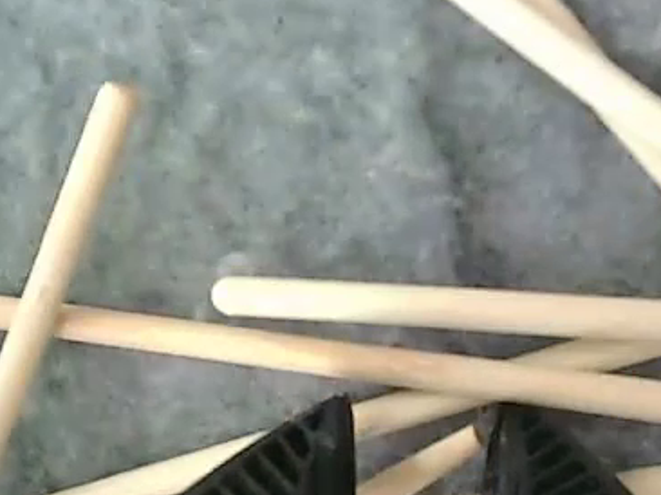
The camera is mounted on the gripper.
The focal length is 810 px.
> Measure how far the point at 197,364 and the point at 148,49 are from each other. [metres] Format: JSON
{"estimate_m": 0.049}
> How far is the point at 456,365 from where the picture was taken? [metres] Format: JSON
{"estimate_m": 0.118}
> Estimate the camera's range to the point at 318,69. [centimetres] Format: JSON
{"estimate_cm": 12.3}
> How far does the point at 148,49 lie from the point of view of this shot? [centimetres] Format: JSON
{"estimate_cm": 13.0}
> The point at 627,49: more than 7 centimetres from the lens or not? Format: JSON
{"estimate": true}
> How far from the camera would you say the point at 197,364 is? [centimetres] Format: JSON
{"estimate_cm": 13.4}
